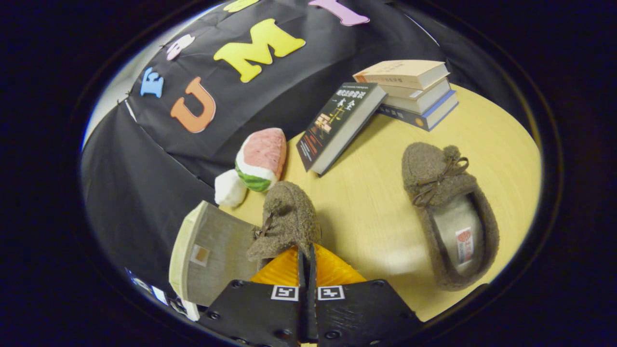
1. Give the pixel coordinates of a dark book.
(340,125)
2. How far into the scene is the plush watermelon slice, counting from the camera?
about 42 cm
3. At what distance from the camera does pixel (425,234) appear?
about 15 cm
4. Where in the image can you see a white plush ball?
(230,189)
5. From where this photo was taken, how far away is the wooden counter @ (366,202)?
about 24 cm
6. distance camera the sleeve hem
can't see any sleeve hem
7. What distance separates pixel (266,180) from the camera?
about 40 cm
